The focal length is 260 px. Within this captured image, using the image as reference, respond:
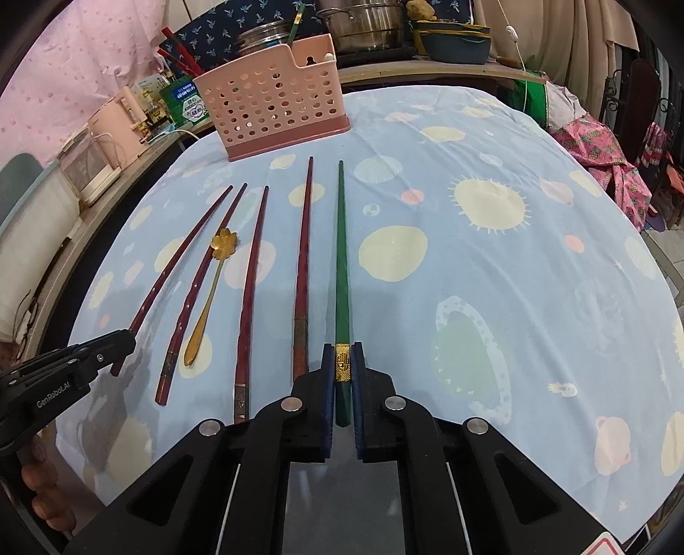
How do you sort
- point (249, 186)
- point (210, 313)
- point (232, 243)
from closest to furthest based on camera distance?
point (210, 313), point (232, 243), point (249, 186)

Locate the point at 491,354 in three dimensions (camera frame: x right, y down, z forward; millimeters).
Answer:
(76, 35, 118)

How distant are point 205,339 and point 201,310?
0.028m

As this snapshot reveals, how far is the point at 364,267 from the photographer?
0.551 ft

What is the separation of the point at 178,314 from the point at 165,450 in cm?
10.7

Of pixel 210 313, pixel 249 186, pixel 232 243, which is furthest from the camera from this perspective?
pixel 249 186

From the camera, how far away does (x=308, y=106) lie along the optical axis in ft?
0.926

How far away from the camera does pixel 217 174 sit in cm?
31.5

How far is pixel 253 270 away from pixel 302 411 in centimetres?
13.7

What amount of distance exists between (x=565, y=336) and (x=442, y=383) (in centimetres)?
8.1

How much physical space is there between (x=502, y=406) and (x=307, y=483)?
0.101 metres

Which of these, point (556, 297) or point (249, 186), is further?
point (249, 186)

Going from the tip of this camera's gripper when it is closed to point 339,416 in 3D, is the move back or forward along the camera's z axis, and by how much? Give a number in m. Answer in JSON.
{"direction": "back", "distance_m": 0.022}

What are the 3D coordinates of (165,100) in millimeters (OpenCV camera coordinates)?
(-565, -591, 533)

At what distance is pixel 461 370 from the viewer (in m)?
0.118

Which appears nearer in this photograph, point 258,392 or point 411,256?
point 258,392

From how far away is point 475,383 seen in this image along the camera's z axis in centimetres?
11.3

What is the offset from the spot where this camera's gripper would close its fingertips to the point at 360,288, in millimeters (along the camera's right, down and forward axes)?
(9, -36, 30)

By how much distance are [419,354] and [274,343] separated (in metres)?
0.082

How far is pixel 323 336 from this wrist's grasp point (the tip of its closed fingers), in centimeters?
2.3

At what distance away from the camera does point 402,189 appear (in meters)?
0.205

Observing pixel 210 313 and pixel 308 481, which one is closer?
pixel 308 481

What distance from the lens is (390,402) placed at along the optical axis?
0.241 feet

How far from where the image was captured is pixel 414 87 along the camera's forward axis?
1.380 feet

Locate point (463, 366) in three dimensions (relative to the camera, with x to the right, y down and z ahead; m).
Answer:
(0.060, 0.040, 0.119)

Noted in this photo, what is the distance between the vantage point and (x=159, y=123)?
690 mm

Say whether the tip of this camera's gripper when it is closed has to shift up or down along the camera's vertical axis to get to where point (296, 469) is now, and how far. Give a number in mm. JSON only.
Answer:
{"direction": "down", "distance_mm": 52}
